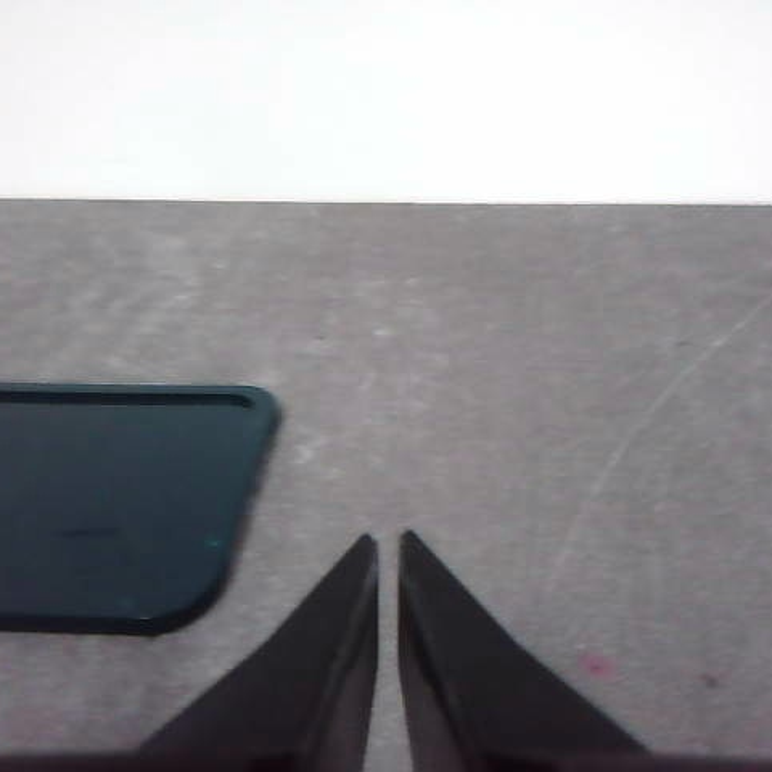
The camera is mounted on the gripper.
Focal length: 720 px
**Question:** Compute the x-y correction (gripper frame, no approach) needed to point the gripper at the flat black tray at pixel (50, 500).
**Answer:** 150 millimetres to the left and 95 millimetres down

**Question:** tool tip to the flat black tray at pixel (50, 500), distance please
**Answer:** 254 millimetres

